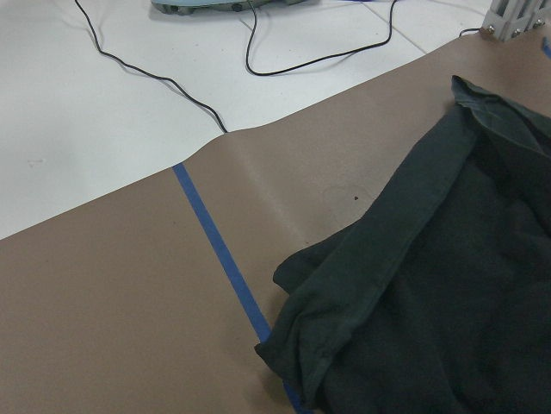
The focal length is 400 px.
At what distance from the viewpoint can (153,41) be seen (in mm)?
659

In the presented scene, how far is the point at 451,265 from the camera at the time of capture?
0.959 feet

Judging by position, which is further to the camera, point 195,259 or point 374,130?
point 374,130

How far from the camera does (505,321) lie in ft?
0.887

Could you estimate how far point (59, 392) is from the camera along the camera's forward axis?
0.272m

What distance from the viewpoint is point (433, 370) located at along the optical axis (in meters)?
0.259

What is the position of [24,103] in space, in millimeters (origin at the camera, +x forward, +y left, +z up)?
(597, 376, 158)

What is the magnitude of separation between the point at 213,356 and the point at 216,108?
0.379 metres

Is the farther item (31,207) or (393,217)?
(31,207)

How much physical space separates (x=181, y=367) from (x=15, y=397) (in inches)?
4.54

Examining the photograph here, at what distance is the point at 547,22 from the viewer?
0.446 metres

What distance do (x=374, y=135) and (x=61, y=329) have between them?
1.010 ft

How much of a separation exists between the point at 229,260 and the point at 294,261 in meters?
0.052

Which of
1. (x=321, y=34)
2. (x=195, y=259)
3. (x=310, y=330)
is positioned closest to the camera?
(x=310, y=330)

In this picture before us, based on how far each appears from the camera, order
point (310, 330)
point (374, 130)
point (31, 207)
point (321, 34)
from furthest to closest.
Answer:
point (321, 34)
point (31, 207)
point (374, 130)
point (310, 330)

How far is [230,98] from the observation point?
0.572 meters

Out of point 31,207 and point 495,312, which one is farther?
point 31,207

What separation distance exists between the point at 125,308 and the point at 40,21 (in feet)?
2.181

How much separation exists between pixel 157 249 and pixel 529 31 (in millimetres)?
453

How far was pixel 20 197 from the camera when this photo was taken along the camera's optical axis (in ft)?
1.637

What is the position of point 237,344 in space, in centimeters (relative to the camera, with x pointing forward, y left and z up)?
(28.1, 2.7, -9.5)

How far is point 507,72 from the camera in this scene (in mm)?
411

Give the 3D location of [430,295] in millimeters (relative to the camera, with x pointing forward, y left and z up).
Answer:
(286, -111, -61)
